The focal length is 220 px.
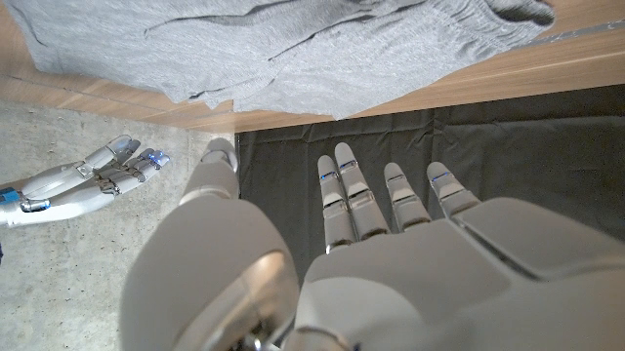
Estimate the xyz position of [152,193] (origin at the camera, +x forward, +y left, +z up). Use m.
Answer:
(0.775, 0.574, -0.025)

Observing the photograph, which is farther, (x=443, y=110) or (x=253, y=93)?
(x=443, y=110)

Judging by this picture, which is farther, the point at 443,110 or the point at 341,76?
the point at 443,110

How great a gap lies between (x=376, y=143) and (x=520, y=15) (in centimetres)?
42.5

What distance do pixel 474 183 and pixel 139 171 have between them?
0.703 m

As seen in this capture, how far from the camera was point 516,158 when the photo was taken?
0.484 meters

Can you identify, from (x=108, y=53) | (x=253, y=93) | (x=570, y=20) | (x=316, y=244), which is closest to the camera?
(x=570, y=20)

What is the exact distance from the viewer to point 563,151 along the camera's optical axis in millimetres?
448

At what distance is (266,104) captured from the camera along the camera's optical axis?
19.79 inches

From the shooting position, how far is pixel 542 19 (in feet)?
0.707

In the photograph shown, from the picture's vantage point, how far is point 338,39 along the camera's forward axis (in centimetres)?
24.8

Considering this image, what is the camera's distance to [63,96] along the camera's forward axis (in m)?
0.491

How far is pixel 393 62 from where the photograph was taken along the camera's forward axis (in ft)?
0.964

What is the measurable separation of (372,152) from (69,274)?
3.121ft

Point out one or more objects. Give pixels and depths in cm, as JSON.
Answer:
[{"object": "cloth", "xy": [292, 49], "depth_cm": 27.1}]

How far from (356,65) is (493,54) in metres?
0.164

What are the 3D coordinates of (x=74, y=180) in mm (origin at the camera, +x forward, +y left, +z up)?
(286, 315, 6)

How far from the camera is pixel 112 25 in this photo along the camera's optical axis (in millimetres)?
244
